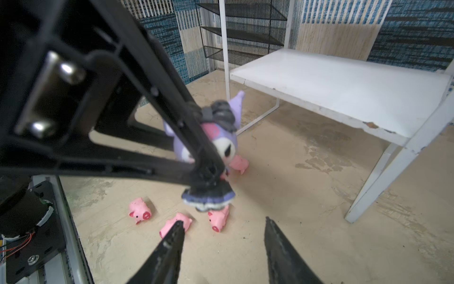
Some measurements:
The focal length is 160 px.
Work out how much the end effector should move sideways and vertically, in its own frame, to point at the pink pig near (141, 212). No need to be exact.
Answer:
Left: 14 cm; down: 14 cm
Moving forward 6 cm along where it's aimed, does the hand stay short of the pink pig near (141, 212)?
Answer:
Yes
